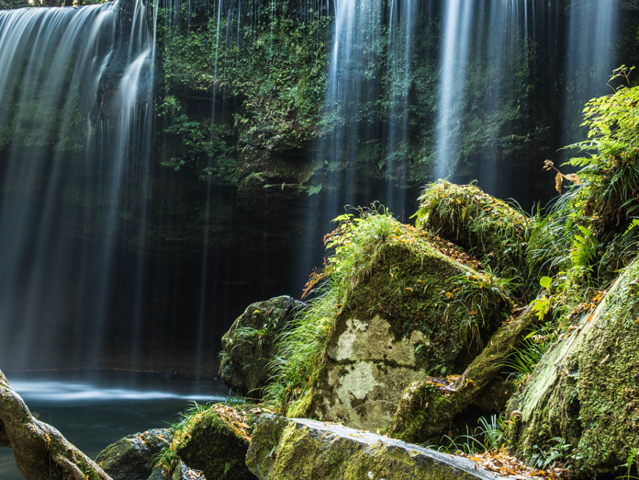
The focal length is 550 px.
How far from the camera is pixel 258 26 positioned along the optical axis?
12.2 m

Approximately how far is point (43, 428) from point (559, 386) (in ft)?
8.25

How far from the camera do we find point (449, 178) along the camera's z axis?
10.4 m

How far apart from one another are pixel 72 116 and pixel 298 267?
664cm

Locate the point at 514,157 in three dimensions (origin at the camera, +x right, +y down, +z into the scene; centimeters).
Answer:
(355, -150, 989)

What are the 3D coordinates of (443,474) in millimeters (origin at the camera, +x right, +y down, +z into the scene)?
(576, 1078, 2583)

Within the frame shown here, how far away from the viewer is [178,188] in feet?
43.9

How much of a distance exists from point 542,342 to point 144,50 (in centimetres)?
1168

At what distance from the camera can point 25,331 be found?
615 inches

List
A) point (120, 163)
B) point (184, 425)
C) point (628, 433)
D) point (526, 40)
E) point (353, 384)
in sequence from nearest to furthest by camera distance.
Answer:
point (628, 433) → point (353, 384) → point (184, 425) → point (526, 40) → point (120, 163)

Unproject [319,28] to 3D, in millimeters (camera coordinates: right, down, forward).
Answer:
(-4, -4516, 11672)

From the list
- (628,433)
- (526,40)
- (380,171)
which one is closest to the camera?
(628,433)

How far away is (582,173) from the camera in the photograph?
403cm

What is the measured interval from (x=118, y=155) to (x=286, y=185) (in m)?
4.28

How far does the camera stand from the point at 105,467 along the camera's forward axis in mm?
6369

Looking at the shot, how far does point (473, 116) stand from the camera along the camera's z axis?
10.2 metres

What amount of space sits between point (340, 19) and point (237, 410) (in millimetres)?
8193

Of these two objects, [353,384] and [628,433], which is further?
[353,384]

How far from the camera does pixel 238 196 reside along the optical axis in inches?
505

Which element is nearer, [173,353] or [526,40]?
[526,40]

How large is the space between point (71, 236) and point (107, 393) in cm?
462

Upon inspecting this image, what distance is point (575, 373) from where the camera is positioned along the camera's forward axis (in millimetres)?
2829

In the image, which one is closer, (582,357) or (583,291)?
(582,357)
